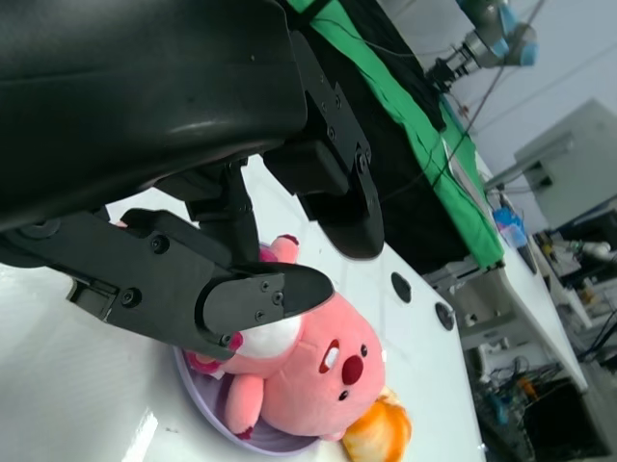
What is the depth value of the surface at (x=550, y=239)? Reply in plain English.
It's 243.3 cm away.
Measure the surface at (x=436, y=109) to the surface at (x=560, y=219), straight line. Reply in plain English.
Best guess: 59.0 cm.
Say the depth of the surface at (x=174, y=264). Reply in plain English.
9.3 cm or so.
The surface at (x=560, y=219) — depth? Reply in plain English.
130.4 cm, roughly.
